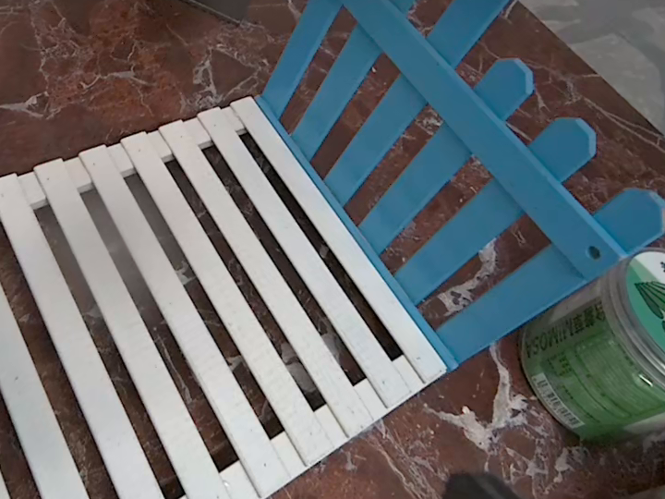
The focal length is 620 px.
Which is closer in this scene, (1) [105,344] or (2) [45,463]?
(2) [45,463]

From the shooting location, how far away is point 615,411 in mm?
435

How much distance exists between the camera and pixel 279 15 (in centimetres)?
54.9

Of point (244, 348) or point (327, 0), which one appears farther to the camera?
point (327, 0)

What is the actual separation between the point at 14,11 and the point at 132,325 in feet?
0.86

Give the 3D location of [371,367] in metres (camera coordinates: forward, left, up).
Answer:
(0.393, -0.016, -0.061)

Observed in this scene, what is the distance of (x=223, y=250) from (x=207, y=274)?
2.9 centimetres

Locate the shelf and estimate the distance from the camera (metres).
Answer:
[169, 294], 0.351 metres

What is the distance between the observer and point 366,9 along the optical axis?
14.19 inches

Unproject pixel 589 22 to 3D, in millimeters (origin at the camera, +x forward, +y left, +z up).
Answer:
(766, -265, 236)

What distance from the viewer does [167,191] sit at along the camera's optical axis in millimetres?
383

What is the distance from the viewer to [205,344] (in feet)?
1.14

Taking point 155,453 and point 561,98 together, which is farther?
point 561,98

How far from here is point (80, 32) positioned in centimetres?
43.7

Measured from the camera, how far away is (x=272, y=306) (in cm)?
38.1

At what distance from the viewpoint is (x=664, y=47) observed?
73.4cm

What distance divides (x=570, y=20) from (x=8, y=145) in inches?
25.41

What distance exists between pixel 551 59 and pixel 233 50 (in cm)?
34.0
